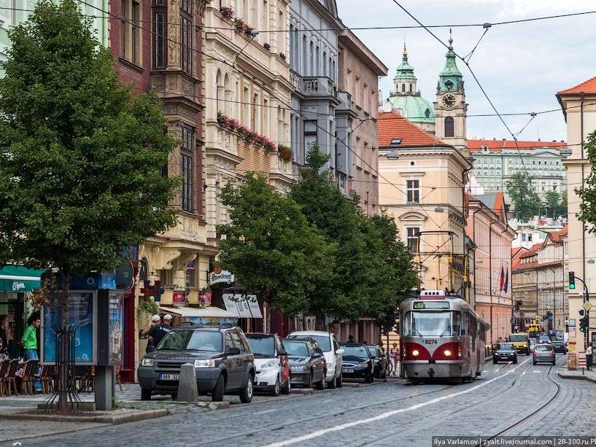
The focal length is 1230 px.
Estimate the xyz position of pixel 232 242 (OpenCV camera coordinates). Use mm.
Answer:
(-2104, 608, 39324)

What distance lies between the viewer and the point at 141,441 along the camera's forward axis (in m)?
16.2

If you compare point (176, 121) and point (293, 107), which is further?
point (293, 107)

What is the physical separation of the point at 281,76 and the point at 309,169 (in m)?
6.59

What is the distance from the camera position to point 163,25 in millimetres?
38960

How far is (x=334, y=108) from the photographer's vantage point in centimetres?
6049

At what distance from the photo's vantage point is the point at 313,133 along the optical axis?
2298 inches

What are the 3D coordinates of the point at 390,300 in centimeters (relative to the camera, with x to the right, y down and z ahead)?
(427, 353, 5654)

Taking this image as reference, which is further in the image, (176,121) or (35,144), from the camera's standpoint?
(176,121)

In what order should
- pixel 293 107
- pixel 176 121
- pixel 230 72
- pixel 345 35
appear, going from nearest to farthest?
pixel 176 121 → pixel 230 72 → pixel 293 107 → pixel 345 35

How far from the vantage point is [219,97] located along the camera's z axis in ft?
146

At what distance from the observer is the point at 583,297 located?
76286 mm

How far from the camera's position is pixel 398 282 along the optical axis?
6107 centimetres

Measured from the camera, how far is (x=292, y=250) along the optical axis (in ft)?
128

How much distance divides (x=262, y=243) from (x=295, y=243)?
1063mm

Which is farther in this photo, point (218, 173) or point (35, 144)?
point (218, 173)

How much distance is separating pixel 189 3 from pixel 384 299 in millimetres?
19234

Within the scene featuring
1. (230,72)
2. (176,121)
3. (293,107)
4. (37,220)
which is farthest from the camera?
(293,107)

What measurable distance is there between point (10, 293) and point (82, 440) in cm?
1422

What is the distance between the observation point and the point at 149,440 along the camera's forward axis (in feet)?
53.5

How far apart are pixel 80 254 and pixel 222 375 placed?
5541 millimetres

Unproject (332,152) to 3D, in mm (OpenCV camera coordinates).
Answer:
(1721, -3588, 61555)

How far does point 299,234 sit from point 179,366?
49.3 feet
